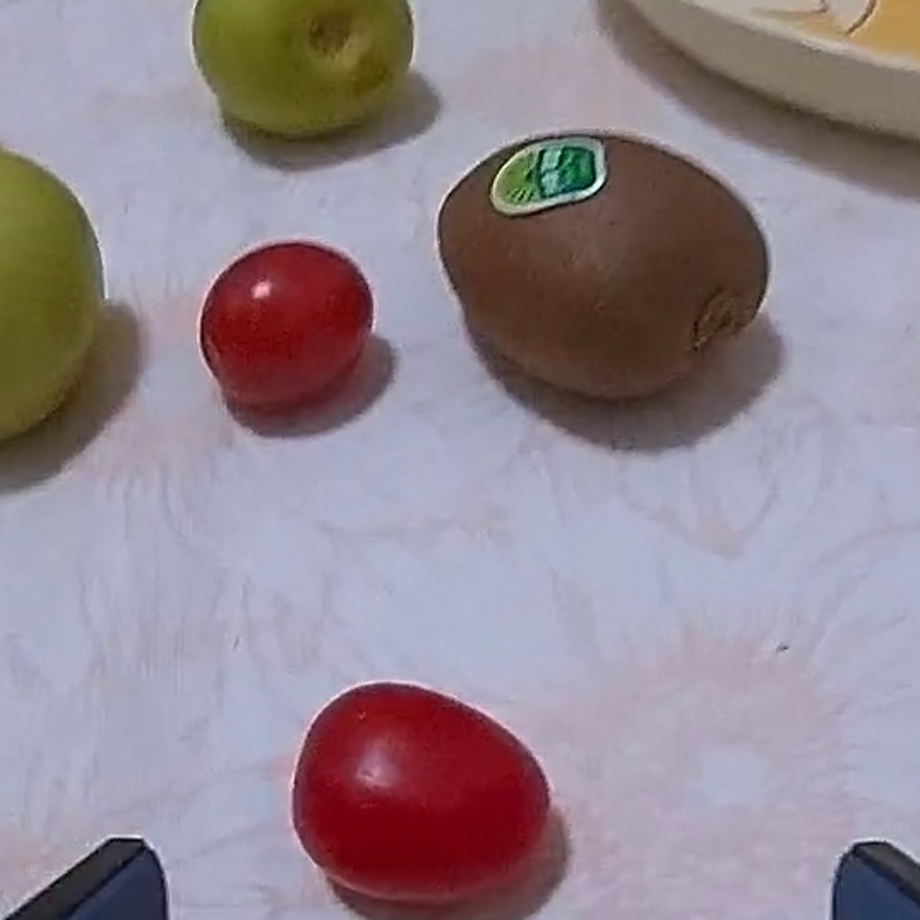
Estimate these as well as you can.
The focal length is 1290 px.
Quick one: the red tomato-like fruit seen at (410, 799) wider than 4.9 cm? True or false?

false

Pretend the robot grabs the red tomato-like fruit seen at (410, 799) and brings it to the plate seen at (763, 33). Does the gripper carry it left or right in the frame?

right

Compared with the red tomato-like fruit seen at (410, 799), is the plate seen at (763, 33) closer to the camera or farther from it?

farther

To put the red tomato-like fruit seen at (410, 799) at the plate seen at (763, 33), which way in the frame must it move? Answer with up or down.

up

